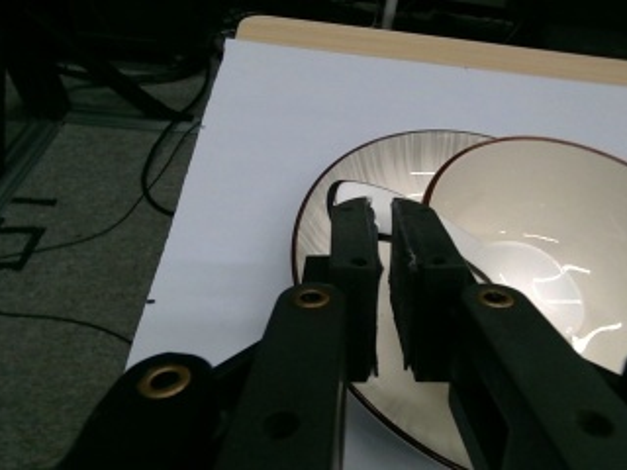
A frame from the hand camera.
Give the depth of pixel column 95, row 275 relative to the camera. 96.7 cm from the camera.
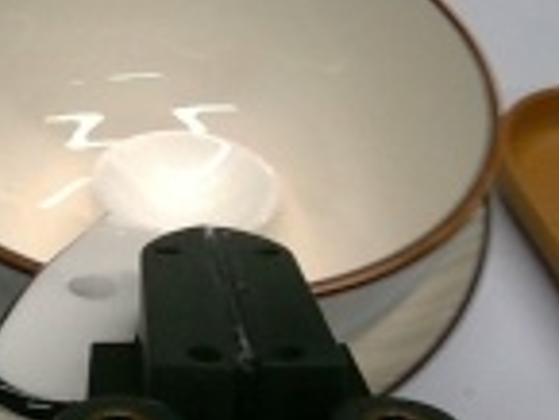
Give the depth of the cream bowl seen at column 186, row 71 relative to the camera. 19.8 cm from the camera.
